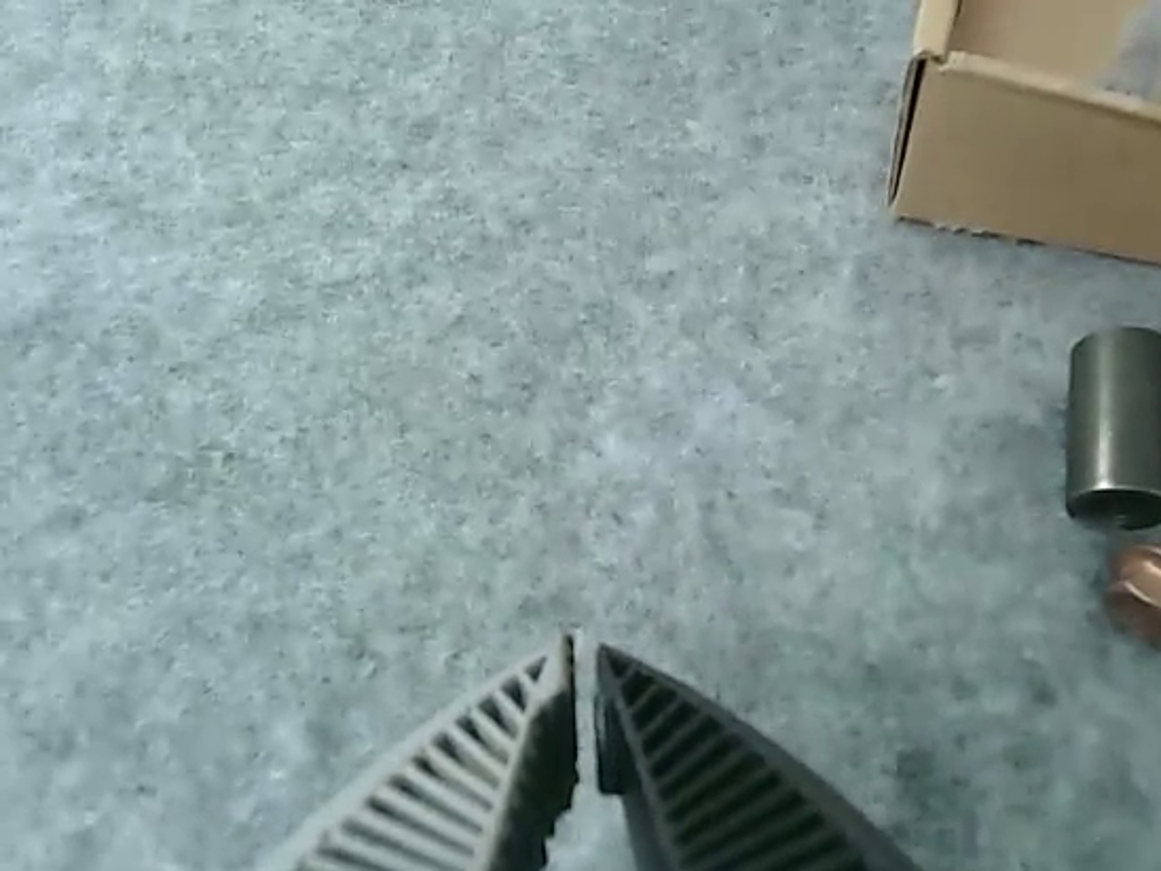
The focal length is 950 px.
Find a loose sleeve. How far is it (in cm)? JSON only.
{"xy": [1119, 421], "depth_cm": 16.7}
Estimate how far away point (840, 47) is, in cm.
23.7
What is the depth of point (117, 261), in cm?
22.4
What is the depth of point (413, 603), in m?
0.186
